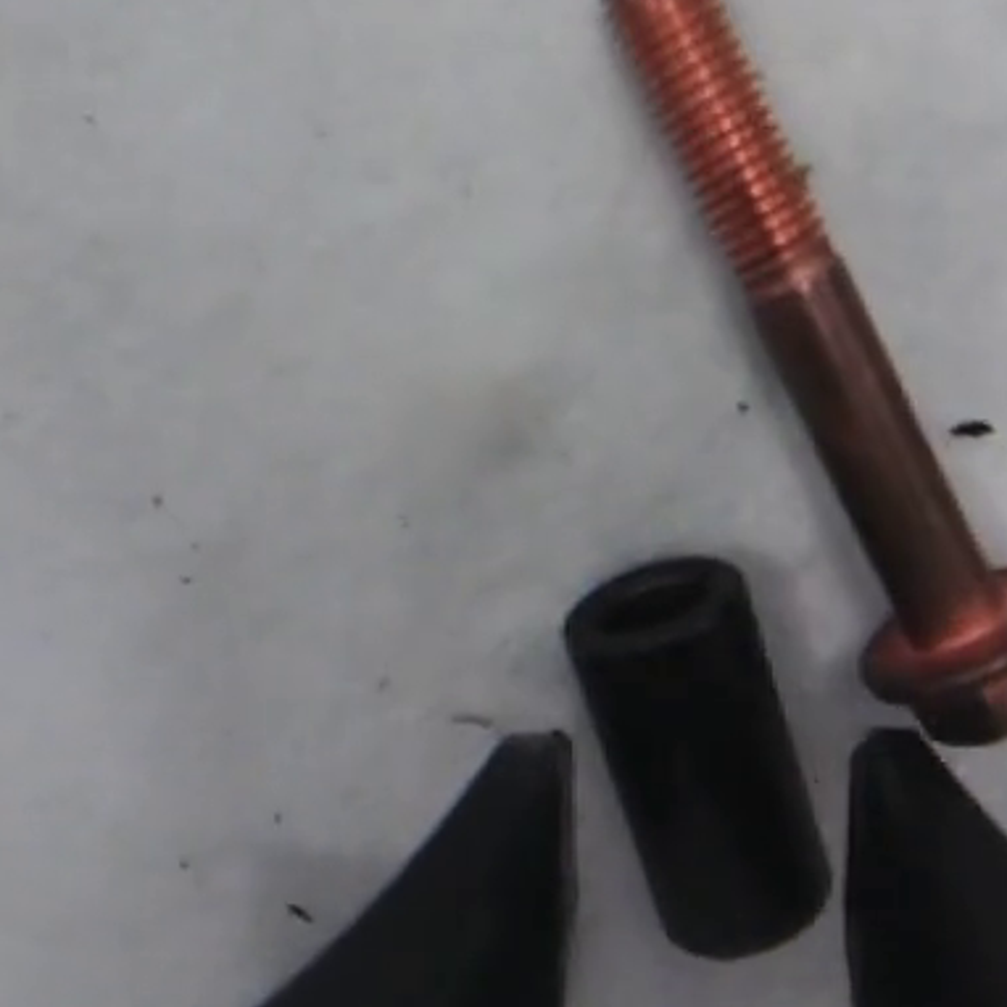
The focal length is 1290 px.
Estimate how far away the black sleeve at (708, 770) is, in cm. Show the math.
Actual size ≈ 4.0 cm
Edges: (638, 565), (769, 947)
Size in pixels = √((769 − 638)² + (947 − 565)²) = 404 px
Distance from the camera = focal length × actual size / size in pixels = 1290 × 4.0 / 404 = 12.8 cm
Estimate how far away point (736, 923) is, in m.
0.128
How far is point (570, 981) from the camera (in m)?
0.150
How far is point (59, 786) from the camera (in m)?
0.138
